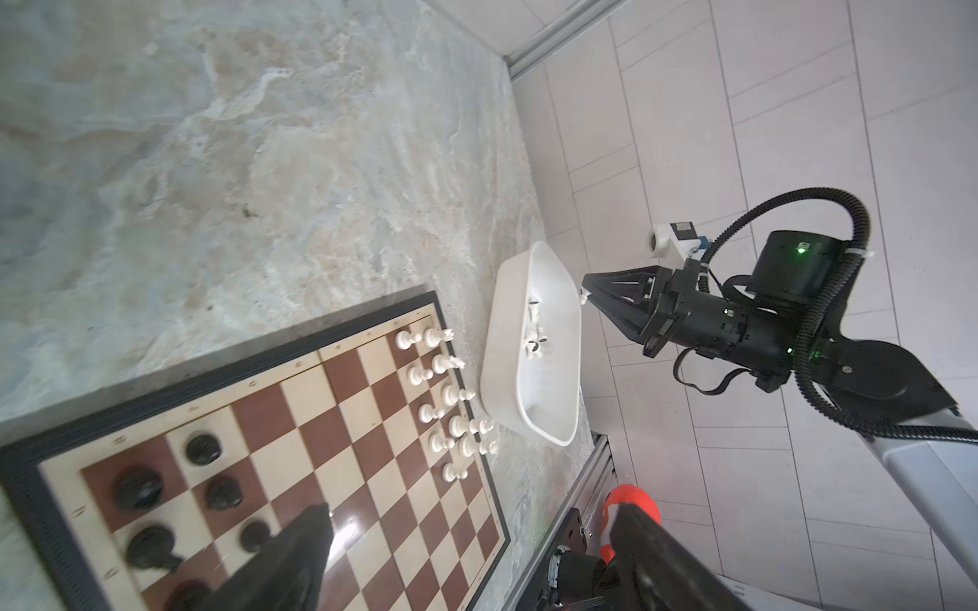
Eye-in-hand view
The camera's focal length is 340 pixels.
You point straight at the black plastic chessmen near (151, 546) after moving sixteen centimetres to the left and eight centimetres down.
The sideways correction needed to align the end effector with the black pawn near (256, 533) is thirteen centimetres to the left.
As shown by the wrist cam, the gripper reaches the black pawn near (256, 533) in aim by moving down.
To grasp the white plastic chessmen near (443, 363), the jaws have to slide left.
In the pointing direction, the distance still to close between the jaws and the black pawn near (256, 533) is seven centimetres.
